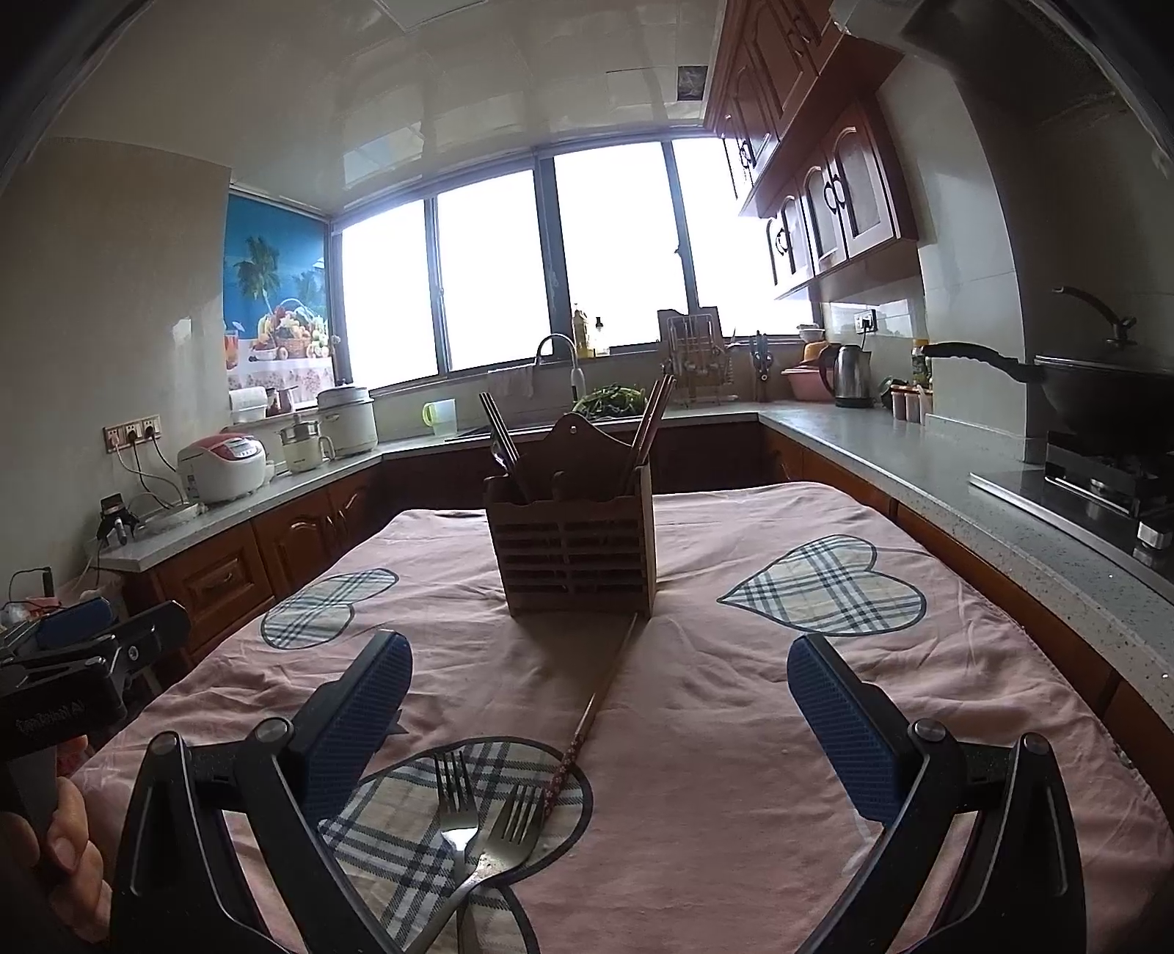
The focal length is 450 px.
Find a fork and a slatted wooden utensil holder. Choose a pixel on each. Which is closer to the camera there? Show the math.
Fork: at (511, 839), depth ≈ 18.1 cm
Slatted wooden utensil holder: at (564, 555), depth ≈ 39.6 cm
Depths: 18.1 < 39.6
Closer to the camera: fork
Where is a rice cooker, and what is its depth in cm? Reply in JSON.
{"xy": [344, 409], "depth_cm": 164.5}
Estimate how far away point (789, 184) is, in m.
1.302
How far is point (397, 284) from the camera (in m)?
2.241
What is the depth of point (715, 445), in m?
1.446
